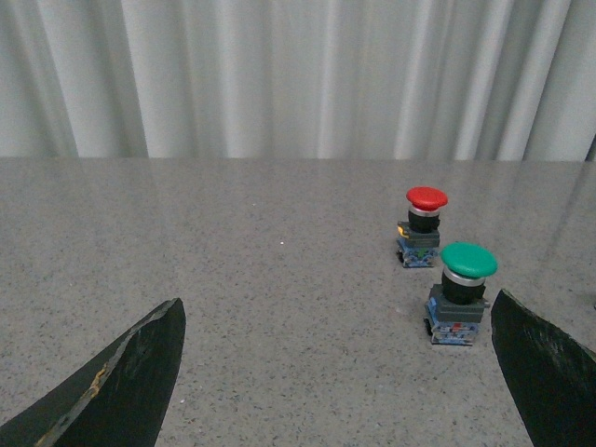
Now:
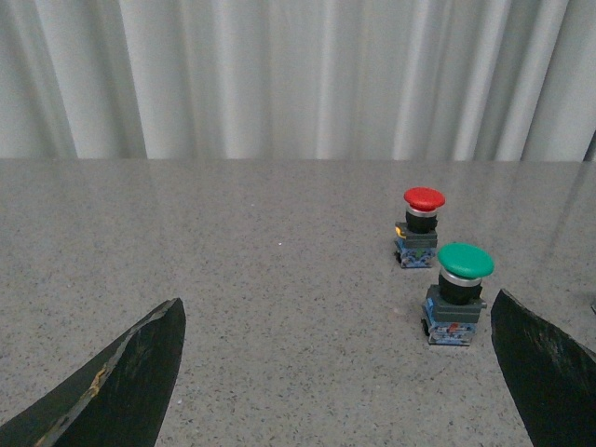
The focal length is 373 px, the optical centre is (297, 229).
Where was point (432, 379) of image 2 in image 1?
[435, 379]
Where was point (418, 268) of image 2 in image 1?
[420, 268]
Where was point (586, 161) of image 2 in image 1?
[587, 161]
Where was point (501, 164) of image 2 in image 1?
[503, 164]
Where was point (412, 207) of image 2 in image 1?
[414, 206]
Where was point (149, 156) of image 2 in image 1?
[150, 155]
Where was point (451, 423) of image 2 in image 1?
[454, 423]
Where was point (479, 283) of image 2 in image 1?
[482, 283]
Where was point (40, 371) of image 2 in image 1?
[42, 370]
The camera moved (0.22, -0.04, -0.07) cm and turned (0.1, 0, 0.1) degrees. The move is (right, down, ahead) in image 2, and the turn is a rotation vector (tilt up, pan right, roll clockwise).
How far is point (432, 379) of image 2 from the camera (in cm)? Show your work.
In image 1: (435, 379)
Lens distortion: small
Corrected for the turn = (435, 379) rotated by (-0.1, 0, -0.1) degrees = (435, 380)
Shift in x = 435 - 432 = 3 px, too small to triangulate
Depth ≈ 26.0 cm
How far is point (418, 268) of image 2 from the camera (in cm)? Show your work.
In image 1: (420, 268)
Lens distortion: small
Corrected for the turn = (420, 268) rotated by (-0.1, 0, -0.1) degrees = (420, 268)
Shift in x = 420 - 418 = 2 px, too small to triangulate
Depth ≈ 37.7 cm
